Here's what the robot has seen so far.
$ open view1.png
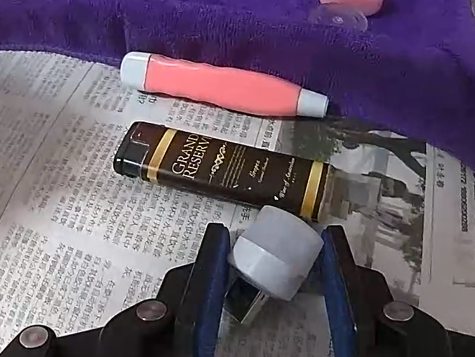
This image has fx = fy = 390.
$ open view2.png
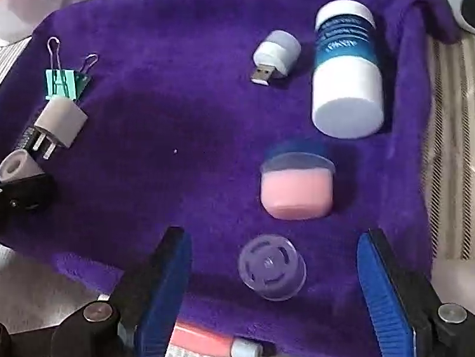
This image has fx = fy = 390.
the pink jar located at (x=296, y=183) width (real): 35 millimetres
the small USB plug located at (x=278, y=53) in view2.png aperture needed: 24 millimetres
